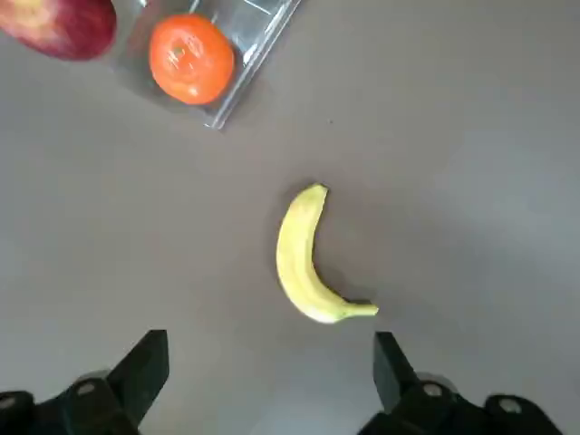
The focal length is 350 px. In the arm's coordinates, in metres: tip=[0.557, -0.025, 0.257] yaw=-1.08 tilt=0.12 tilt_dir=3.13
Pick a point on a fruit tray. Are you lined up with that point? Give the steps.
Fruit tray: pixel (250, 23)
Where the gripper would land: (300, 218)
Gap right in the image: about -0.051 m
Gap up in the image: about 0.203 m
Image right, in the arm's axes = (cos(yaw), sin(yaw)) = (cos(-1.08), sin(-1.08)) = (0.471, -0.882)
Image up, in the arm's axes = (-sin(yaw), cos(yaw)) = (0.882, 0.471)
Move = gap right * image right + gap up * image up = -0.051 * (0.471, -0.882) + 0.203 * (0.882, 0.471) = (0.155, 0.141) m
Target = tip + move = (0.557, -0.025) + (0.155, 0.141) = (0.712, 0.116) m
Distance to move = sqrt(0.155^2 + 0.141^2) = 0.210 m
Lined up (within 0.02 m)? 0.210 >= 0.02, so no
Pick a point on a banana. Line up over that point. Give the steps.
Banana: pixel (313, 298)
Where the gripper would land: (300, 218)
Gap right in the image: about 0.014 m
Gap up in the image: about -0.097 m
Image right, in the arm's axes = (cos(yaw), sin(yaw)) = (cos(-1.08), sin(-1.08)) = (0.471, -0.882)
Image up, in the arm's axes = (-sin(yaw), cos(yaw)) = (0.882, 0.471)
Move = gap right * image right + gap up * image up = 0.014 * (0.471, -0.882) + (-0.097) * (0.882, 0.471) = (-0.079, -0.058) m
Target = tip + move = (0.557, -0.025) + (-0.079, -0.058) = (0.478, -0.083) m
Distance to move = sqrt((-0.079)^2 + (-0.058)^2) = 0.098 m
Already lined up (within 0.02 m)? 0.098 >= 0.02, so no
